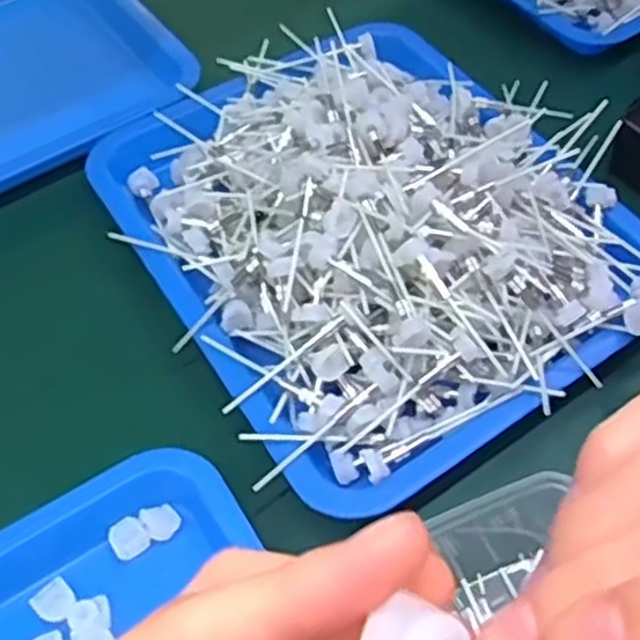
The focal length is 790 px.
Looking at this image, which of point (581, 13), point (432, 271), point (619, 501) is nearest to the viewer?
point (619, 501)

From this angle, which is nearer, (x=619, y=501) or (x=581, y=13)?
(x=619, y=501)

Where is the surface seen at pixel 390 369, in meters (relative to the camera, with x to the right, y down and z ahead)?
(0.039, 0.025, 0.413)

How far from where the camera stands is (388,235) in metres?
0.42

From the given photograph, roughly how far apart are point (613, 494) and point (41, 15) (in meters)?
0.74

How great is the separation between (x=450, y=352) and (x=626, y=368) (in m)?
0.12

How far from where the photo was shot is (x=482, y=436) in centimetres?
40.8

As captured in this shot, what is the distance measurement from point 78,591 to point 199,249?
0.652 ft

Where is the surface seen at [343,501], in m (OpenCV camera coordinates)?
(0.014, 0.088, 0.394)

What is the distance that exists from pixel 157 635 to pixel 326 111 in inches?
16.07

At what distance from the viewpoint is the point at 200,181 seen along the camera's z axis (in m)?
0.51

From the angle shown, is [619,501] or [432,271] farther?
[432,271]

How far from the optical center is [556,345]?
412 millimetres

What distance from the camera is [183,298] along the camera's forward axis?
477 mm

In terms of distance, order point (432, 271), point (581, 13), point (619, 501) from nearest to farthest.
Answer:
point (619, 501) → point (432, 271) → point (581, 13)

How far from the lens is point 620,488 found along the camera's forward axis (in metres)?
0.12

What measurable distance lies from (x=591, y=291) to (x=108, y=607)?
296 millimetres

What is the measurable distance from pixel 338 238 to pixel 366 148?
0.07m

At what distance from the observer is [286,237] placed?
442mm

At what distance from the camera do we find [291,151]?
0.47m

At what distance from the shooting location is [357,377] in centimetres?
42.2

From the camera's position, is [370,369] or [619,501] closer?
[619,501]

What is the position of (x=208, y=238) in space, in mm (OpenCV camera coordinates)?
(-65, -50, 492)
